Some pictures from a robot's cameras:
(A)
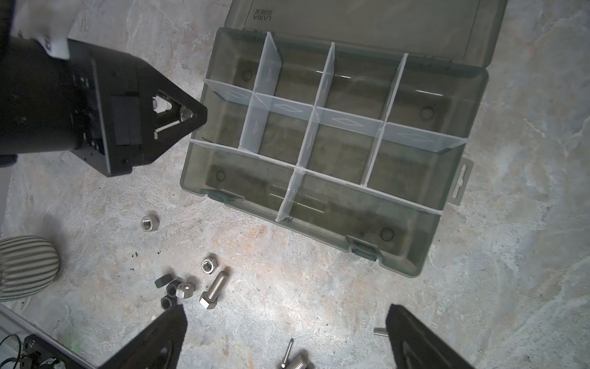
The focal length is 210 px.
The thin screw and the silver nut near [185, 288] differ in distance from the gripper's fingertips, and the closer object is the thin screw.
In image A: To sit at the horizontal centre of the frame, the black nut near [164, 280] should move right.
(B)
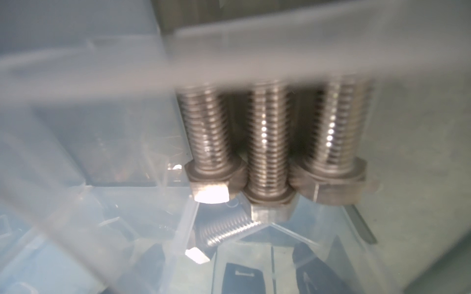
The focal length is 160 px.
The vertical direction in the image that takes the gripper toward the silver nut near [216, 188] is up.
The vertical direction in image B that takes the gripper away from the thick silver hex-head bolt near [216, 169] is down.
